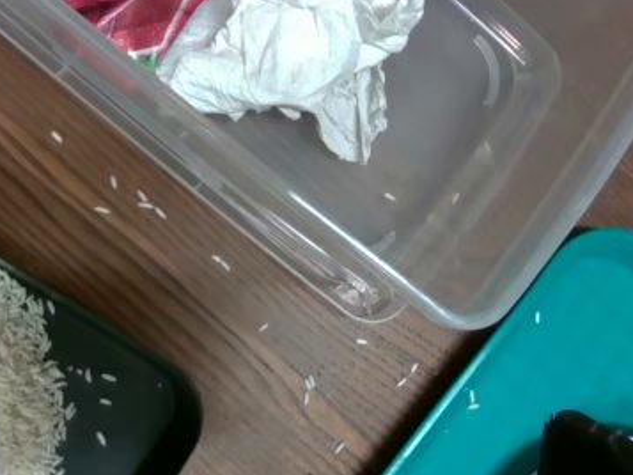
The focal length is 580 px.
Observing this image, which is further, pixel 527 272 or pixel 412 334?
pixel 412 334

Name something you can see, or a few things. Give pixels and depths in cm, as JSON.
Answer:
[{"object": "teal tray", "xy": [621, 318], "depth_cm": 33.2}]

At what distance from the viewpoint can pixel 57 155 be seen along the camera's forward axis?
26.5 cm

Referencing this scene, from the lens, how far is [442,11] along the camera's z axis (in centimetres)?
31.6

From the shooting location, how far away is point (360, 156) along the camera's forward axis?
29.1 centimetres

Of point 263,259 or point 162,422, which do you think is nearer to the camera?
point 162,422

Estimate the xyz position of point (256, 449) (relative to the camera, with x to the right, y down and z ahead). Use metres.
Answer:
(-0.029, 0.102, 0.277)

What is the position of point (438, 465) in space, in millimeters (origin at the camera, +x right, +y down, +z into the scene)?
(61, 115, 297)

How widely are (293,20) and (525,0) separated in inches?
5.28

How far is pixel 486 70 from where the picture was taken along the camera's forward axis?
12.59 inches

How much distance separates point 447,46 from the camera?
315mm

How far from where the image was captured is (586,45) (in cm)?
30.0

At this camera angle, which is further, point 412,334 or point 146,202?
point 412,334

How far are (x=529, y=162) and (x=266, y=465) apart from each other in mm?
207

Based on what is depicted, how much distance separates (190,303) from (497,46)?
21.5 centimetres

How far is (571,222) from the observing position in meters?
0.209

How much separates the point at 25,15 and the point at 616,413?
367 mm

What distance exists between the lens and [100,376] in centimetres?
25.8
